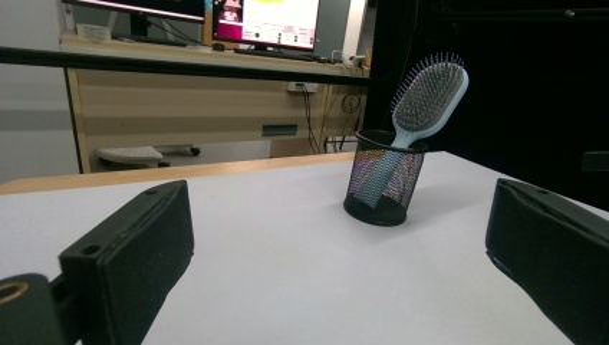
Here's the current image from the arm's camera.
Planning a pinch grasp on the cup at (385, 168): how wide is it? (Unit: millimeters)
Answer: approximately 77 millimeters
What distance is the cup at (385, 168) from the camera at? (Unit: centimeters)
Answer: approximately 35.9 centimeters
